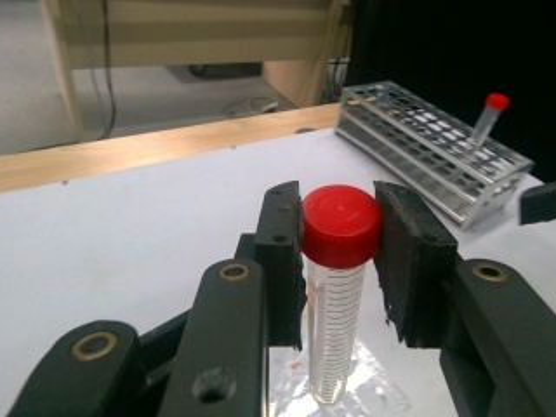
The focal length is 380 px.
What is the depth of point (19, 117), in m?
1.678
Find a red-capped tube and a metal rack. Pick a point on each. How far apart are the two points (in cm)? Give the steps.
Red-capped tube: pixel (339, 261), depth ≈ 9.6 cm
Metal rack: pixel (435, 152), depth ≈ 48.0 cm
Gap across the image ≈ 18.5 cm
Depth gap = 48.0 - 9.6 = 38.4 cm
Total distance = sqrt(gap across the image^2 + depth gap^2) = sqrt(18.5^2 + 38.4^2) = 42.6 cm
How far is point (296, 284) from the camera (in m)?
0.080
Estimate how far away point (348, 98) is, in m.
0.539
